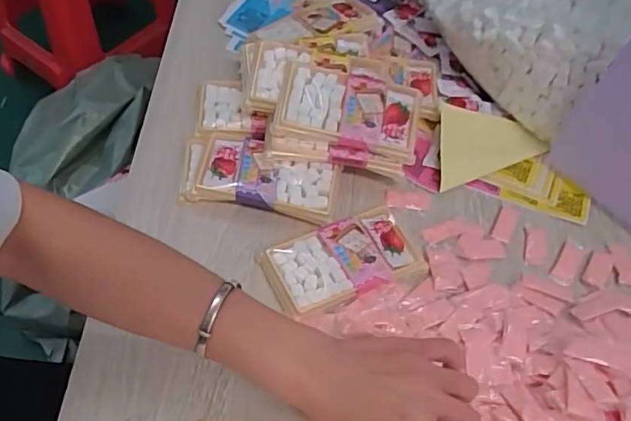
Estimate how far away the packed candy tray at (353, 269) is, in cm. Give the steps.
Edge pixels: (273, 289), (409, 239)
Physical span ≈ 13.0 cm
Span in the image = sqrt((409 - 273)^2 + (289 - 239)^2) = 145 px
Focal length ≈ 540 px
Distance = focal length * physical span / span in the image = 540 * 13.0 / 145 = 48.4 cm
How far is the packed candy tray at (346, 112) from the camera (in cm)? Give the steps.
Edge pixels: (279, 95), (416, 126)
Physical span ≈ 13.5 cm
Span in the image = sqrt((416 - 279)^2 + (126 - 95)^2) = 140 px
Distance = focal length * physical span / span in the image = 540 * 13.5 / 140 = 52.1 cm
